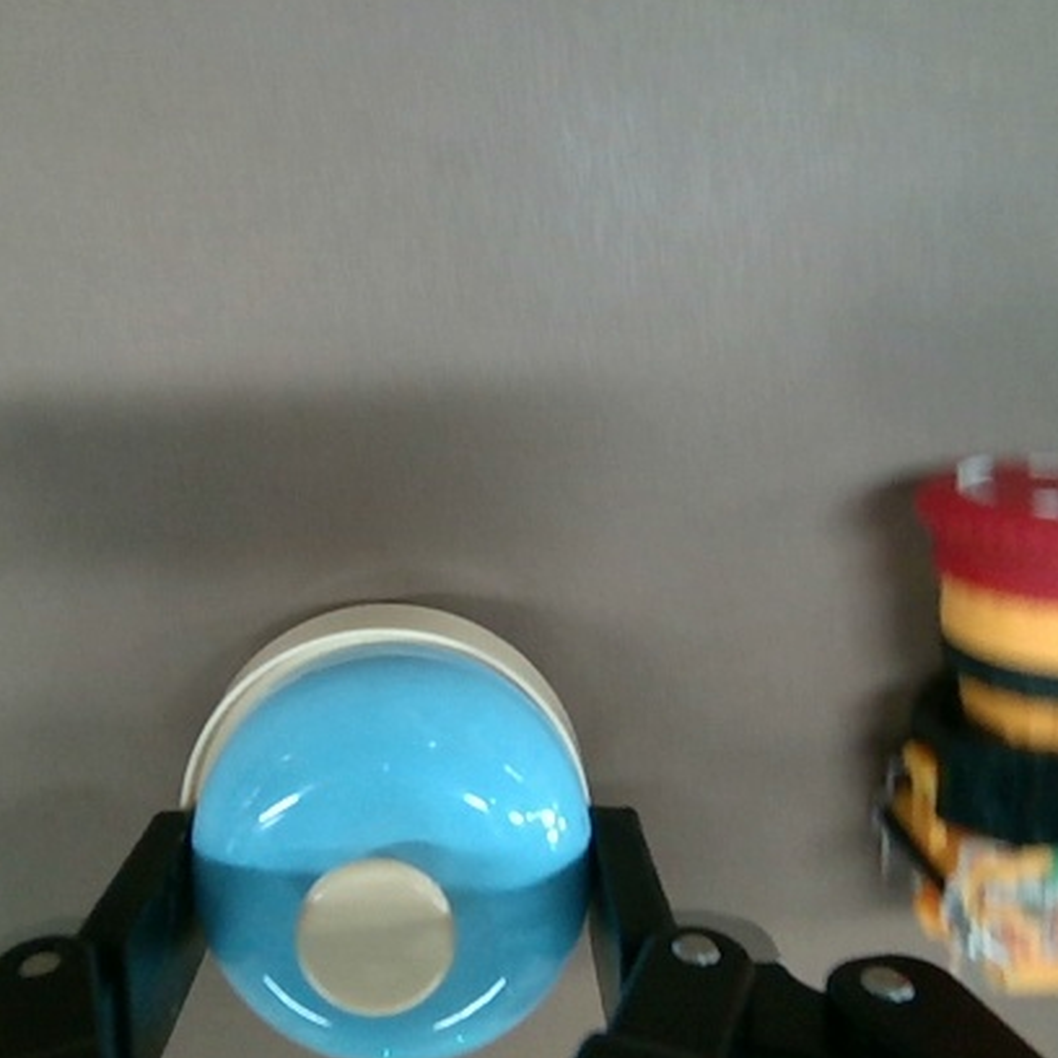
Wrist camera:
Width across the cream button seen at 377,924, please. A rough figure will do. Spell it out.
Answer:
two centimetres
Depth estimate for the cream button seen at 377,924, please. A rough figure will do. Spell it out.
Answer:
twelve centimetres
